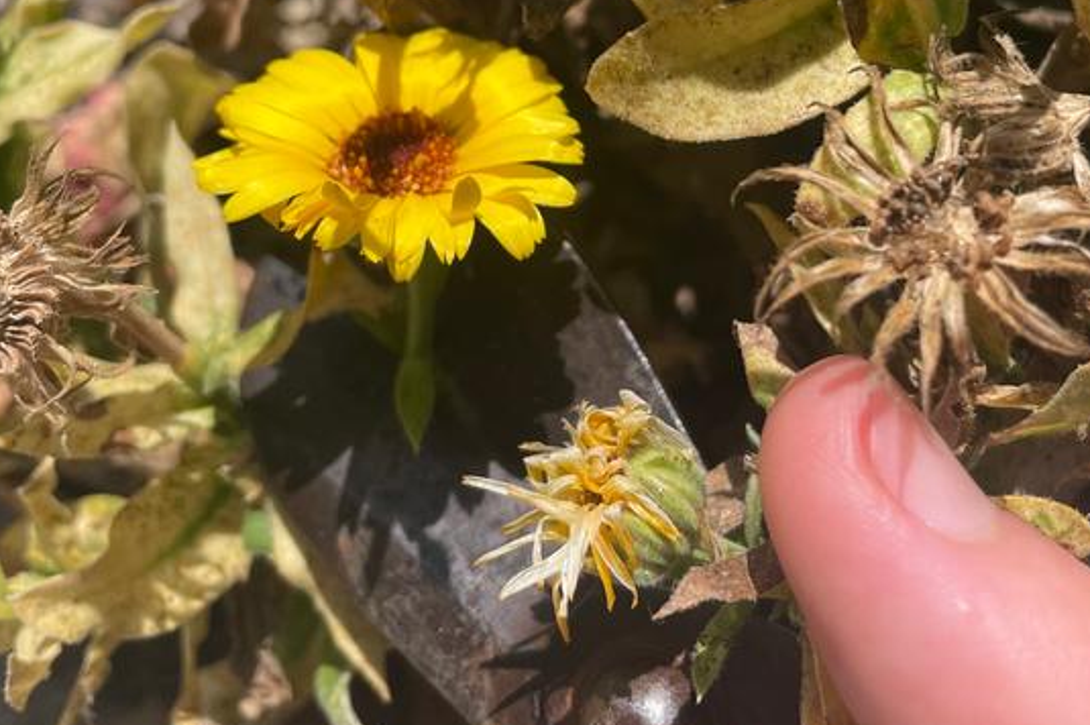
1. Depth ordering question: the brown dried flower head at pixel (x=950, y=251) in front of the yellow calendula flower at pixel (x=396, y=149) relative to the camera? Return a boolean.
true
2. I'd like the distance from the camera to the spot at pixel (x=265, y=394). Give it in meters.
0.336 meters
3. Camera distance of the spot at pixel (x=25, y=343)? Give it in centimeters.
28.8 centimeters
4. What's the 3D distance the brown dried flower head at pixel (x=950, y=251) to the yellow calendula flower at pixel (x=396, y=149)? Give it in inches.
3.2 inches
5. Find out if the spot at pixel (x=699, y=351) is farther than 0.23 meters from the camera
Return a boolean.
true
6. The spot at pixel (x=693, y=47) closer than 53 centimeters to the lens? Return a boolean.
true
